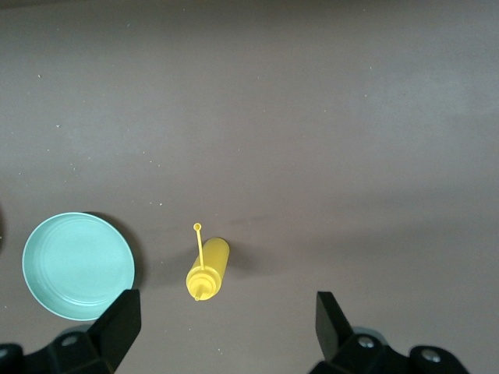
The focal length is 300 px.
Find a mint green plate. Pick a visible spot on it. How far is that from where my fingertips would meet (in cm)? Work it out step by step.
Where the fingertips would meet: pixel (231, 298), depth ≈ 16.4 cm
Mint green plate: pixel (79, 268), depth ≈ 54.5 cm
Forward = object depth − fingertip depth = 54.5 − 16.4 = 38.1 cm
Right of the fingertips ≈ -30.3 cm
Down from the fingertips ≈ 8.7 cm
Straight-line distance = √(forward² + right² + down²) = √(38.1² + (-30.3)² + 8.7²) = 49.5 cm
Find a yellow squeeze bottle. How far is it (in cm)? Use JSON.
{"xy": [205, 276], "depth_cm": 39.4}
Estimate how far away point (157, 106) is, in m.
0.515
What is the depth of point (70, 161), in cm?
52.9
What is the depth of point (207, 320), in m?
0.559
